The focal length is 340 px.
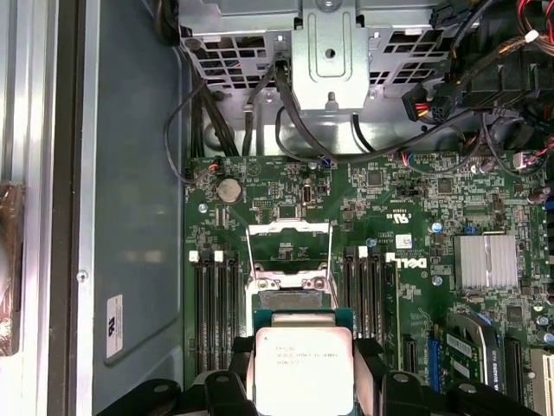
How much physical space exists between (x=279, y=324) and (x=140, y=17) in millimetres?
199

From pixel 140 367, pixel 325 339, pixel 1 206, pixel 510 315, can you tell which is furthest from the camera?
pixel 1 206

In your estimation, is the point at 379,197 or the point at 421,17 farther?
the point at 379,197

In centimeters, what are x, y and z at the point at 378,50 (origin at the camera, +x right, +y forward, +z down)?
(7.3, 24.3, -11.6)

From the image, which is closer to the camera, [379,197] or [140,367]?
[140,367]

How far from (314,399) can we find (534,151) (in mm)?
276

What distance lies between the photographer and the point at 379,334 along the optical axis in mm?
278

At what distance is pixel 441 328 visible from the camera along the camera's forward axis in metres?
0.261

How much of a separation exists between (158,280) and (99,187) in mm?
101

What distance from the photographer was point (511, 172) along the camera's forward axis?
0.279 metres

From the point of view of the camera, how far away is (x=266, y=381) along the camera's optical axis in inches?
5.67

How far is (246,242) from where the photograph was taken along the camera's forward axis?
11.41 inches

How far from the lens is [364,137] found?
0.304 meters

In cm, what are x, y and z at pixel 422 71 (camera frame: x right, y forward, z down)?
(11.7, 27.3, -11.3)

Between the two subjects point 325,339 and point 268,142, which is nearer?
point 325,339

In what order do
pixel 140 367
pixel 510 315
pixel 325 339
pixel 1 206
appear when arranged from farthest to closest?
pixel 1 206, pixel 510 315, pixel 140 367, pixel 325 339

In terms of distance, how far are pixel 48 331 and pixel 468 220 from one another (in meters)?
0.295

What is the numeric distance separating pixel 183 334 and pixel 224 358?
0.133 ft

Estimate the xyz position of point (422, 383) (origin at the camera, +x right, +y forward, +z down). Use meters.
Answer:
(0.048, 0.112, 0.056)

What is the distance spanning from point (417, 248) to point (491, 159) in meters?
0.096

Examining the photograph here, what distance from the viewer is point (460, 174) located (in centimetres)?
28.6

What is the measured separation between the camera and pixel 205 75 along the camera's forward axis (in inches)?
10.90

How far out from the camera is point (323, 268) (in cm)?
28.3
